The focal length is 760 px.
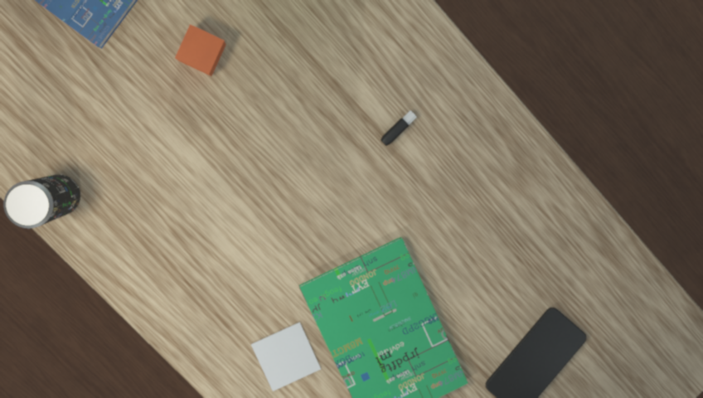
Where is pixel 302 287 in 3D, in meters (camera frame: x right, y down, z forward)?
(-0.065, 0.116, 1.006)

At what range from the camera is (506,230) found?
1.044 m

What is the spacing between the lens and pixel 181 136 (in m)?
0.986

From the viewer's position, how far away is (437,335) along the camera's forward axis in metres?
1.032

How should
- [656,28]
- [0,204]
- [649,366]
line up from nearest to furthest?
[649,366] → [0,204] → [656,28]

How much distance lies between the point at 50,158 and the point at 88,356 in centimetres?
79.7

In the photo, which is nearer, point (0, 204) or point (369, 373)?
point (369, 373)

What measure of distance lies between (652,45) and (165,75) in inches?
46.81

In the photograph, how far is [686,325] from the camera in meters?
1.085

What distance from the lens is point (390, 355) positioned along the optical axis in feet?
3.370

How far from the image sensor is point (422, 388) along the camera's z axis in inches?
40.80

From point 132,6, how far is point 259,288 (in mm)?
397

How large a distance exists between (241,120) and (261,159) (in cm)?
5.7

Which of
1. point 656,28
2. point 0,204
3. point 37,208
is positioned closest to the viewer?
point 37,208

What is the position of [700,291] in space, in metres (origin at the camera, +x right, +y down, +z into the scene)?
(0.813, 0.216, 1.780)

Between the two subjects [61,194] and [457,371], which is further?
[457,371]

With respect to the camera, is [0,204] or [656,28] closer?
[0,204]

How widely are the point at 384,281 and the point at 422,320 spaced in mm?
75

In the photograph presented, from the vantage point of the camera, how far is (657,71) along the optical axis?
1722 millimetres

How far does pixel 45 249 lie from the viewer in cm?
161.2

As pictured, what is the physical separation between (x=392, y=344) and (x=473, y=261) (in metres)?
0.158

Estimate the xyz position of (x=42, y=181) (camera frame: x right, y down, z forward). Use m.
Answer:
(-0.351, -0.020, 0.868)

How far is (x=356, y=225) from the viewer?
102.1cm
